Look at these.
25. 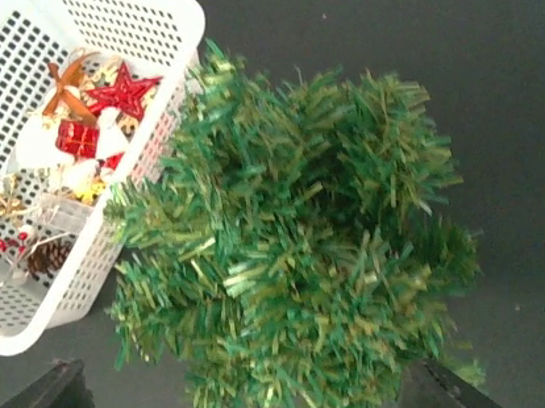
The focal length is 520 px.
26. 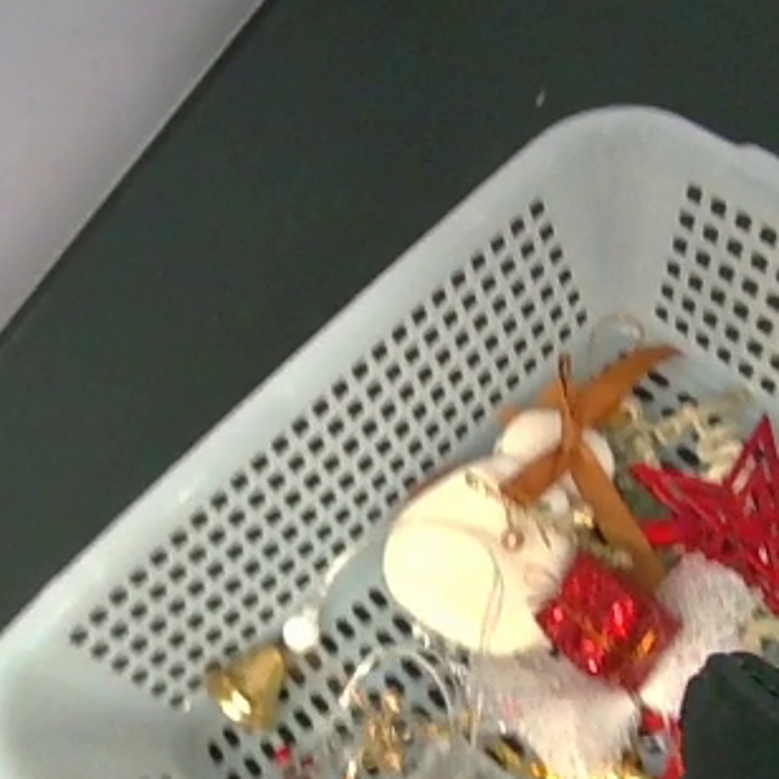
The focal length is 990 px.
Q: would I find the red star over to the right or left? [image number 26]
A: Right.
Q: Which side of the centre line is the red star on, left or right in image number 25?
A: Left.
